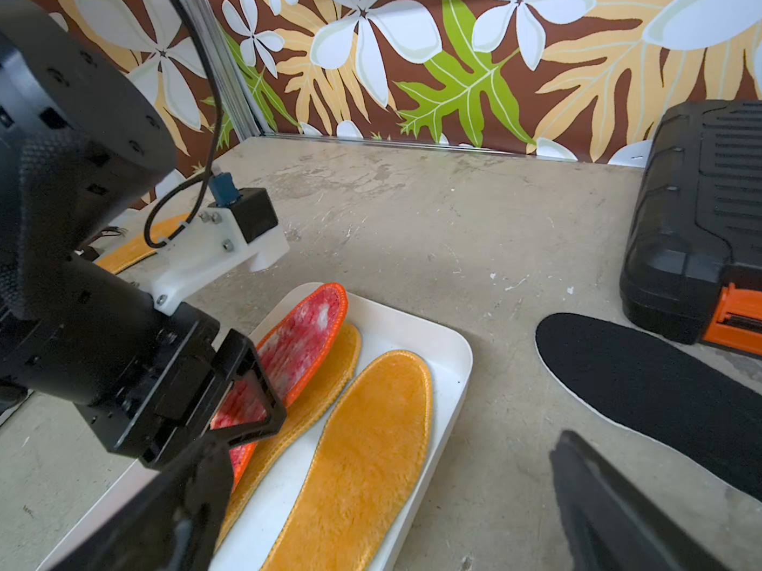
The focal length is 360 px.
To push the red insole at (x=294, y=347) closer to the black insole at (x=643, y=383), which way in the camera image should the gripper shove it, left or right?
right
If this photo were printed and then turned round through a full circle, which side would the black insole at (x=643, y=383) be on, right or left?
right
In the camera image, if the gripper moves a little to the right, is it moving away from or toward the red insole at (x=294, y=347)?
away from
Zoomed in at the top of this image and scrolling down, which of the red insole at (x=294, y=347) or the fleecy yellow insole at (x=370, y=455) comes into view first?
the red insole
